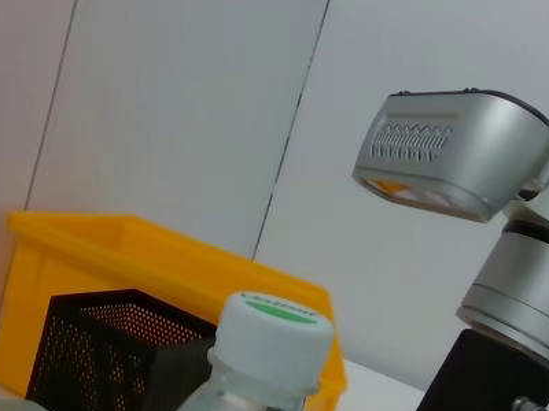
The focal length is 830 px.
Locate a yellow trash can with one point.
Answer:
(136,259)

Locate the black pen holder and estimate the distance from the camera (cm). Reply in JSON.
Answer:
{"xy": [114, 348], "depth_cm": 40.6}

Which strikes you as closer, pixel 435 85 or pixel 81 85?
pixel 81 85

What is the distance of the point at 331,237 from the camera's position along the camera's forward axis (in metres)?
0.937

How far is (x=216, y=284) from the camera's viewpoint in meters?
0.634

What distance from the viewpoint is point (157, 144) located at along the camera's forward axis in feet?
2.359

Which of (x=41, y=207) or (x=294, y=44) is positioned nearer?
(x=41, y=207)

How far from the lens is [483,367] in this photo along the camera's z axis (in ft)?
1.271

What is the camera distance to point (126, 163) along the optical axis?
68.7 centimetres

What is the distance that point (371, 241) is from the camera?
92.0 centimetres

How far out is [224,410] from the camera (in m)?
0.229

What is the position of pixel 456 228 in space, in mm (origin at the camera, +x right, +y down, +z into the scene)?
(190, 24, 888)

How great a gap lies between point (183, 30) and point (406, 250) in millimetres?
357

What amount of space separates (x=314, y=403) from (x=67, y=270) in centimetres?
18.3

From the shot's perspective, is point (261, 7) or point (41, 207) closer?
point (41, 207)

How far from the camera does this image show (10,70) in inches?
21.21

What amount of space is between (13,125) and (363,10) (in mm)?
479

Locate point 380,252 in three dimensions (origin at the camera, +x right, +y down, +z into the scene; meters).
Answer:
(0.116, 0.052, 0.917)

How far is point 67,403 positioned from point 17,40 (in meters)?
0.247
